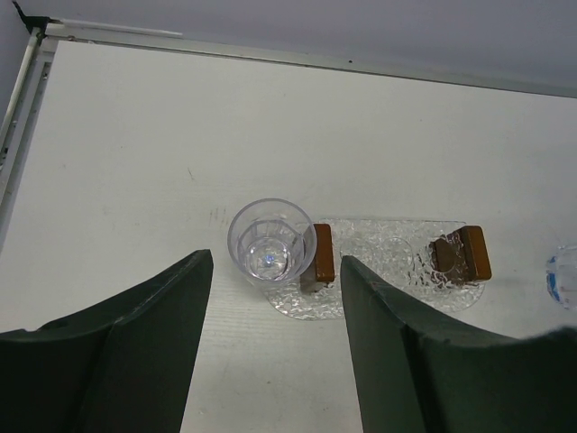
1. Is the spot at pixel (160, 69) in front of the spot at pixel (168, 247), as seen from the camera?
no
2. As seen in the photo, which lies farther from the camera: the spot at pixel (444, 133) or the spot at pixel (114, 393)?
I think the spot at pixel (444, 133).
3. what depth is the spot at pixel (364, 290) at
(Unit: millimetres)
102 millimetres, roughly.
